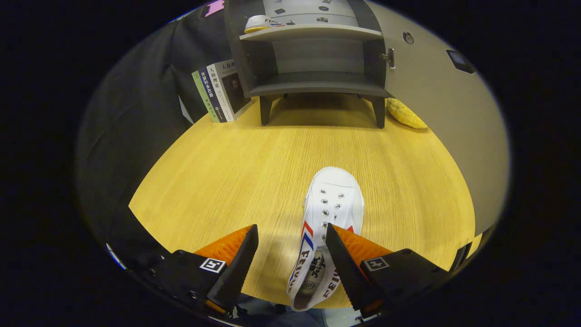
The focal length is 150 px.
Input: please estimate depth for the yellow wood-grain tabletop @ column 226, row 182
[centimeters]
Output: Roughly 26.4 centimetres from the viewpoint.
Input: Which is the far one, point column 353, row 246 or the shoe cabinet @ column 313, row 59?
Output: The shoe cabinet @ column 313, row 59, it's more distant.
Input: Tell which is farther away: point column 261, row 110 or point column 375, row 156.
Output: Point column 261, row 110, by depth.
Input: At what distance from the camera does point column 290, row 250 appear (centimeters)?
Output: Somewhere near 17.4 centimetres.
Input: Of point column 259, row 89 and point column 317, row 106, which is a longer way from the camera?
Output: It's point column 317, row 106.
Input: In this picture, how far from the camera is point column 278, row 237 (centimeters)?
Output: Somewhere near 18.9 centimetres.
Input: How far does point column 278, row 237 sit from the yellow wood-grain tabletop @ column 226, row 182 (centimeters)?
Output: I get 15.5 centimetres.
